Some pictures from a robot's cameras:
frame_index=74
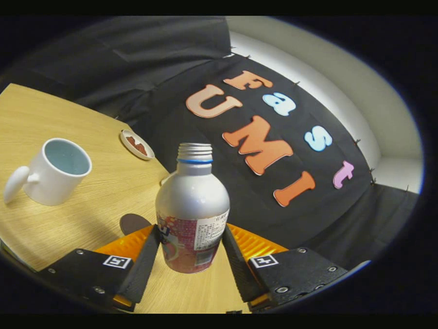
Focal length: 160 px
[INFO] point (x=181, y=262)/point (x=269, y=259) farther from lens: point (x=181, y=262)
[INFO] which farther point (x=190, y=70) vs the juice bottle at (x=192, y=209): point (x=190, y=70)
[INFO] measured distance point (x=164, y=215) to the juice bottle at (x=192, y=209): 24 millimetres
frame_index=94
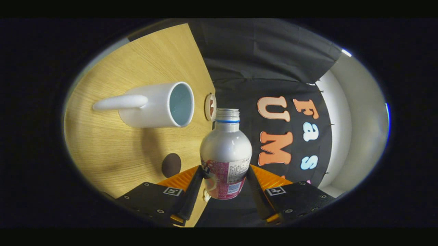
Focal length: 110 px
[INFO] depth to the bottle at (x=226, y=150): 105 millimetres
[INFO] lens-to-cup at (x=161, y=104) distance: 86 millimetres
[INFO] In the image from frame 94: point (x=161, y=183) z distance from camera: 82 millimetres
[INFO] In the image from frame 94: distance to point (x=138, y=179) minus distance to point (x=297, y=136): -493 millimetres
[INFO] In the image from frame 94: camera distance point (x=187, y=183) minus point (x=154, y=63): -42 millimetres
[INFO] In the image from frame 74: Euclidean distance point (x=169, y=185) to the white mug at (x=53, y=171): 130 millimetres
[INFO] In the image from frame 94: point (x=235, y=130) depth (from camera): 116 millimetres
